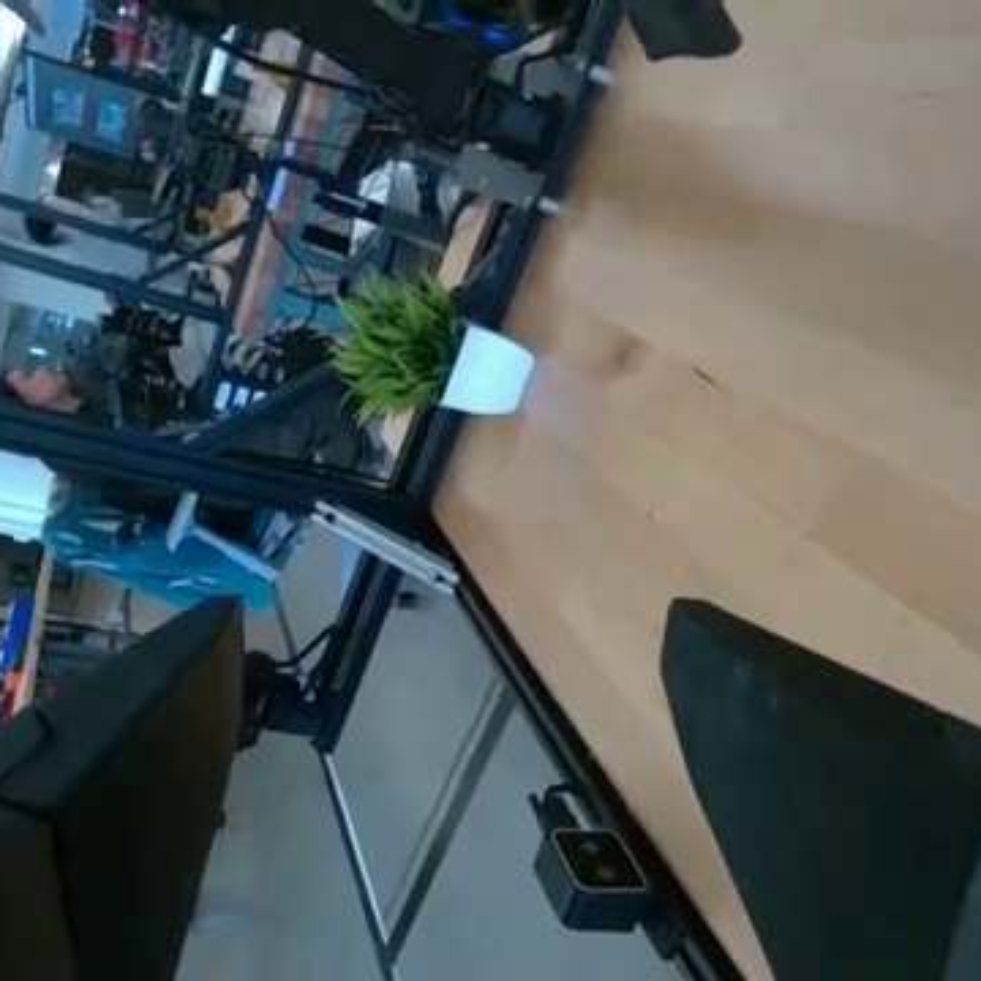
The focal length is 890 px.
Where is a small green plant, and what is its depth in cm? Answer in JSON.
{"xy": [393, 358], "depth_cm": 68.1}
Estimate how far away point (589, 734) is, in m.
0.56
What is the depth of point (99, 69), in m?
2.82
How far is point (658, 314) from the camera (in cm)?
58.0
